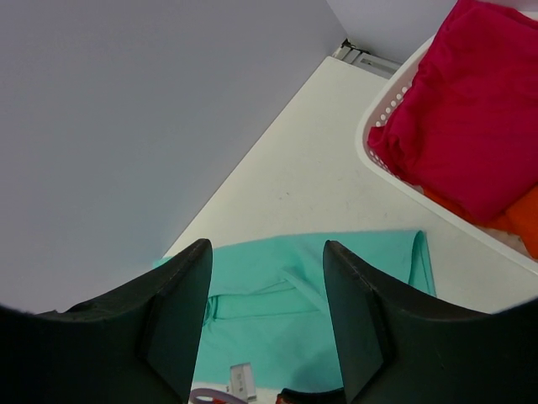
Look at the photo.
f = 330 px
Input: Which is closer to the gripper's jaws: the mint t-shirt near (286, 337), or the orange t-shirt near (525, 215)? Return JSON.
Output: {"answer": "orange t-shirt"}
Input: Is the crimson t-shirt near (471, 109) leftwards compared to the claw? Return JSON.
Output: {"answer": false}
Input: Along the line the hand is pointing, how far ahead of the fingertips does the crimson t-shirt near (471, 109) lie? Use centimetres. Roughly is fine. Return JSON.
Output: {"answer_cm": 23}
